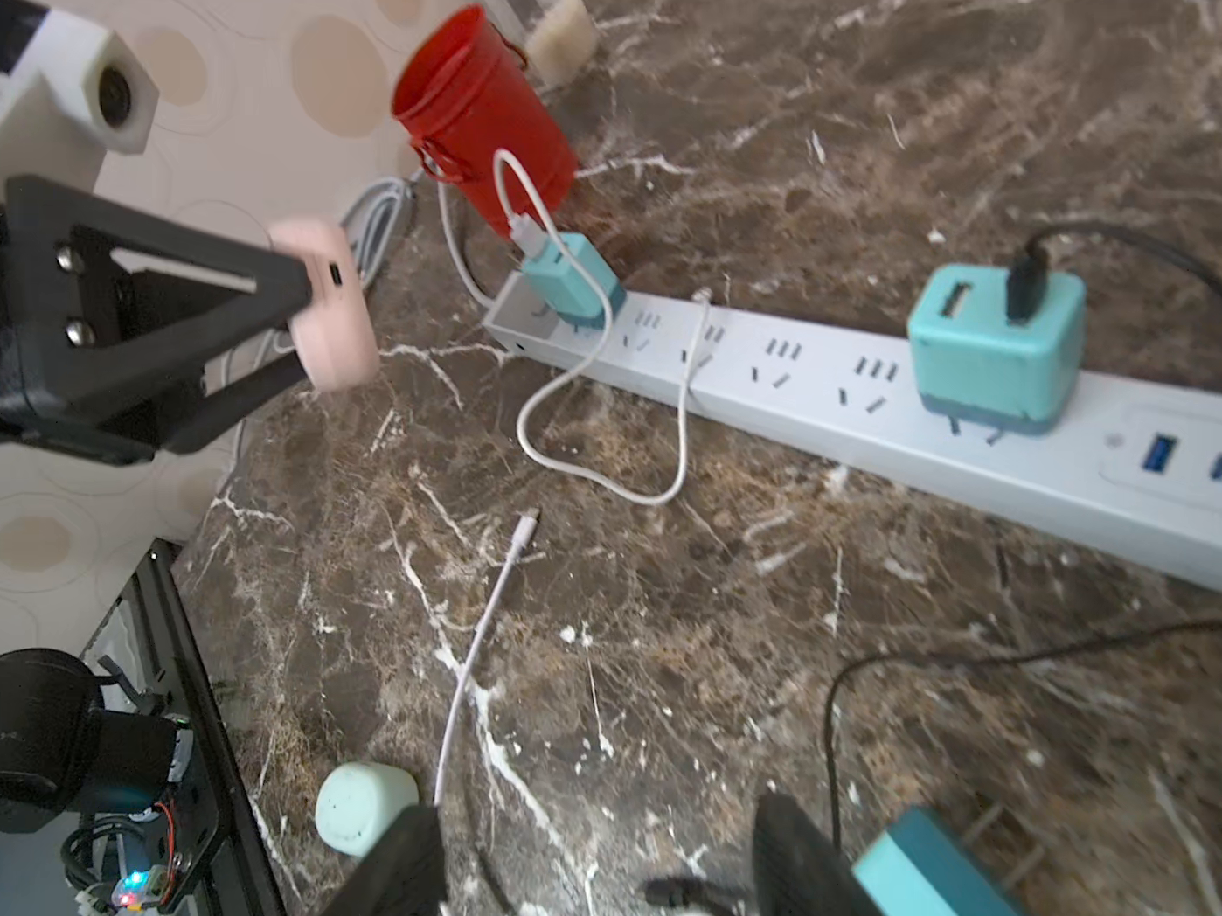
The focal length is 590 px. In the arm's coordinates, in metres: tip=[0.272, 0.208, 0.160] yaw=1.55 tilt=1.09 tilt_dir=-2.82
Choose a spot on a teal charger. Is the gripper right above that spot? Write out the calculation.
Teal charger: pixel (567, 283)
Where the gripper would land: (830, 852)
Gap right in the picture ≈ -0.071 m
Gap up in the picture ≈ 0.239 m
Picture right, in the arm's axes = (cos(yaw), sin(yaw)) = (cos(1.55), sin(1.55)) = (0.021, 1.000)
Picture up, in the arm's axes = (-sin(yaw), cos(yaw)) = (-1.000, 0.021)
Move = gap right * picture right + gap up * picture up = -0.071 * (0.021, 1.000) + 0.239 * (-1.000, 0.021) = (-0.240, -0.066) m
New position = tip + move = (0.272, 0.208) + (-0.240, -0.066) = (0.032, 0.142) m
Length of the move = sqrt((-0.240)^2 + (-0.066)^2) = 0.249 m
Lined up (within 0.02 m)? 0.249 >= 0.02, so no
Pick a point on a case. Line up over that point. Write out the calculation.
Case: pixel (326, 303)
Where the gripper would land: (830, 852)
Gap right in the picture ≈ -0.100 m
Gap up in the picture ≈ 0.151 m
Picture right, in the arm's axes = (cos(yaw), sin(yaw)) = (cos(1.55), sin(1.55)) = (0.021, 1.000)
Picture up, in the arm's axes = (-sin(yaw), cos(yaw)) = (-1.000, 0.021)
Move = gap right * picture right + gap up * picture up = -0.100 * (0.021, 1.000) + 0.151 * (-1.000, 0.021) = (-0.153, -0.097) m
New position = tip + move = (0.272, 0.208) + (-0.153, -0.097) = (0.119, 0.111) m
Length of the move = sqrt((-0.153)^2 + (-0.097)^2) = 0.181 m
Lined up before moving (within 0.02 m)? 0.181 >= 0.02, so no
